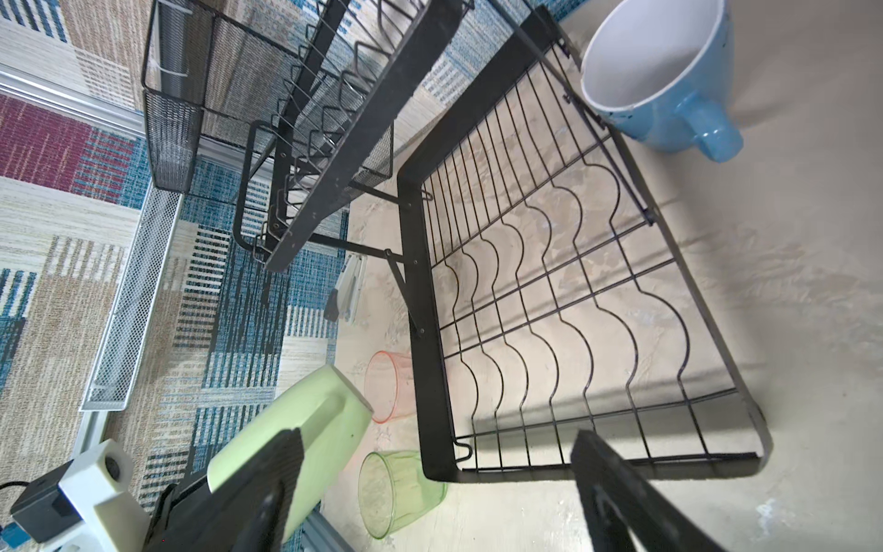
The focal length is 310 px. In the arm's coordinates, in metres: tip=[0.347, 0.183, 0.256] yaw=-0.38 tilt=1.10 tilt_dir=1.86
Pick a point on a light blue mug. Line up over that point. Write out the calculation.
Light blue mug: pixel (657, 62)
Spot straight below the gripper: (675, 410)
Error right in the image ≈ 0.049 m, after correcting for the viewing angle (in raw pixels, the point is left of the landing spot)
Error up in the image ≈ 0.238 m
Image right, in the arm's axes = (cos(yaw), sin(yaw)) = (cos(-0.38), sin(-0.38)) = (0.929, -0.371)
Image up, in the arm's axes = (-sin(yaw), cos(yaw)) = (0.371, 0.929)
Move = error right × image right + error up × image up = 0.049 × (0.929, -0.371) + 0.238 × (0.371, 0.929) = (0.134, 0.203) m
Target = tip + move = (0.347, 0.183) + (0.134, 0.203) = (0.481, 0.386) m
Length of the move = √(0.134² + 0.203²) = 0.243 m
Lined up before moving (within 0.02 m)? 0.243 ≥ 0.02, so no
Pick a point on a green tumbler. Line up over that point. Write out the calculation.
Green tumbler: pixel (397, 493)
Spot straight below the gripper: (675, 410)
Error right in the image ≈ -0.266 m
Error up in the image ≈ -0.098 m
Image right, in the arm's axes = (cos(yaw), sin(yaw)) = (cos(-0.38), sin(-0.38)) = (0.929, -0.371)
Image up, in the arm's axes = (-sin(yaw), cos(yaw)) = (0.371, 0.929)
Move = error right × image right + error up × image up = -0.266 × (0.929, -0.371) + (-0.098) × (0.371, 0.929) = (-0.283, 0.008) m
Target = tip + move = (0.347, 0.183) + (-0.283, 0.008) = (0.064, 0.191) m
Length of the move = √((-0.283)² + 0.008²) = 0.283 m
Lined up before moving (within 0.02 m)? 0.283 ≥ 0.02, so no
